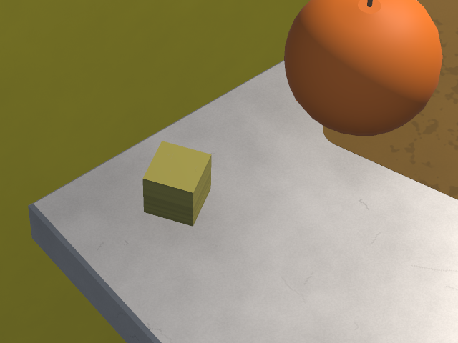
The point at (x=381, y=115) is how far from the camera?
73.7 cm
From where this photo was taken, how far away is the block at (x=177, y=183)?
72.1 cm
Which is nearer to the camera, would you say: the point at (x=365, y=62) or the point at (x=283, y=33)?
the point at (x=365, y=62)
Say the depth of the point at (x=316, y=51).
73.2 cm
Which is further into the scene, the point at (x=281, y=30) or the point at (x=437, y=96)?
the point at (x=281, y=30)
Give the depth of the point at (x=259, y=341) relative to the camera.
69.4 cm
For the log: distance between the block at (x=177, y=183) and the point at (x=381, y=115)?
10.4 cm
